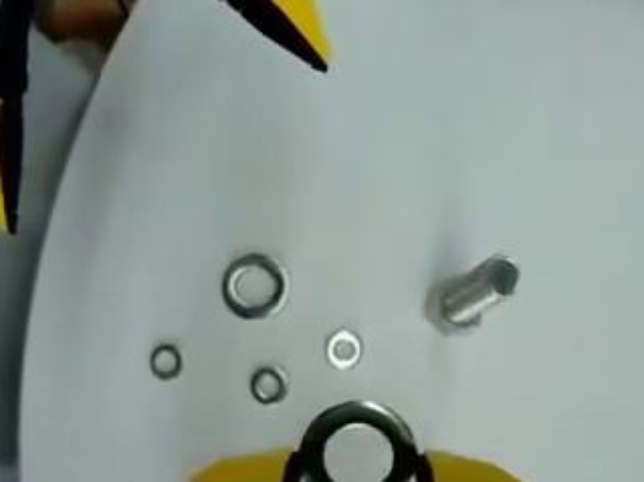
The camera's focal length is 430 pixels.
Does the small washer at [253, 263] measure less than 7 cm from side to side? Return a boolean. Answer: True
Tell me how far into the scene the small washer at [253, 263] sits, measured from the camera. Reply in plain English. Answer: The small washer at [253, 263] sits 226 mm from the camera.
